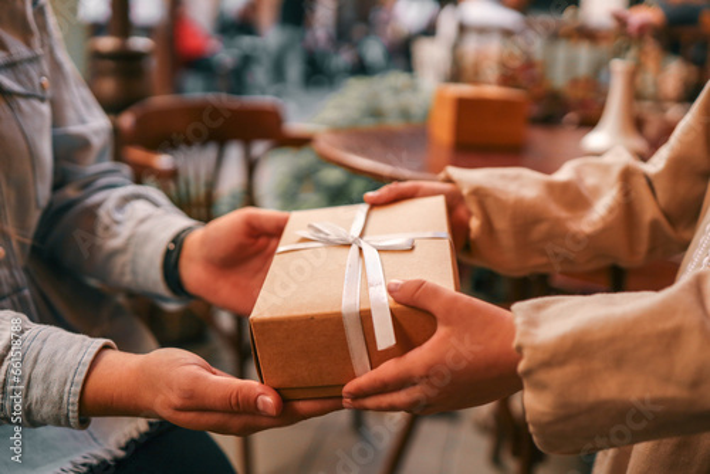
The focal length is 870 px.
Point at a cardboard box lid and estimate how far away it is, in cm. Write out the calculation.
Position in the image: (328, 263)
Edges: (257, 300), (446, 222)
Apparent size = √((446 - 257)² + (300 - 222)²) = 204 px
Physical size ≈ 20.5 cm
Depth = focal length × physical size / apparent size = 870 × 20.5 / 204 = 87.4 cm
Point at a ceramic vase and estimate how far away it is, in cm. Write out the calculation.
Position in the image: (616, 115)
Edges: (609, 149), (625, 61)
Apparent size = √((625 - 609)² + (149 - 61)²) = 89 px
Physical size ≈ 15.2 cm
Depth = focal length × physical size / apparent size = 870 × 15.2 / 89 = 148.6 cm
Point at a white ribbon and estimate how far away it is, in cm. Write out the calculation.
Position in the image: (355, 276)
Edges: (358, 207), (369, 369)
Apparent size = √((369 - 358)² + (369 - 207)²) = 162 px
Physical size ≈ 15.5 cm
Depth = focal length × physical size / apparent size = 870 × 15.5 / 162 = 83.2 cm
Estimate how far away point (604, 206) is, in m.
1.003
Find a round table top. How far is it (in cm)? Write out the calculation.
Position in the image: (436, 156)
Edges: (317, 151), (581, 151)
Apparent size = 581 - 317 = 264 px
Physical size ≈ 43.4 cm
Depth = focal length × physical size / apparent size = 870 × 43.4 / 264 = 143.0 cm
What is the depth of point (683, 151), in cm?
97.4
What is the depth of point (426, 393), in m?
0.805
